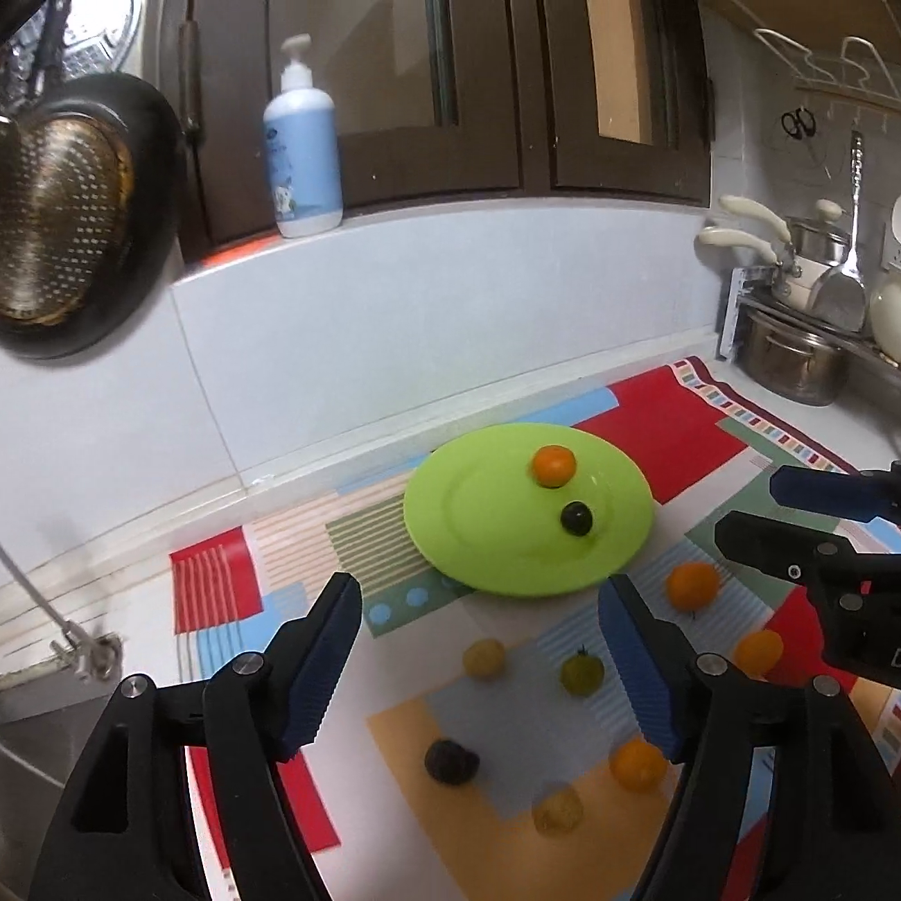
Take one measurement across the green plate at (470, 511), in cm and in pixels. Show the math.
Actual size ≈ 21.8 cm
Opposite edges: (403, 507), (654, 514)
Apparent size = √((654 - 403)² + (514 - 507)²) = 251 px
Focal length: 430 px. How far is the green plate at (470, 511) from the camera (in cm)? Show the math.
Depth = focal length · actual size / apparent size = 430 · 21.8 / 251 = 37.3 cm
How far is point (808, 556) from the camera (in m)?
0.100
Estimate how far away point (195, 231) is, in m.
0.272
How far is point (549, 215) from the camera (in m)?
0.372
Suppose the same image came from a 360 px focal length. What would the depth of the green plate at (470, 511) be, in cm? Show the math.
Depth = focal length · actual size / apparent size = 360 · 21.8 / 251 = 31.3 cm
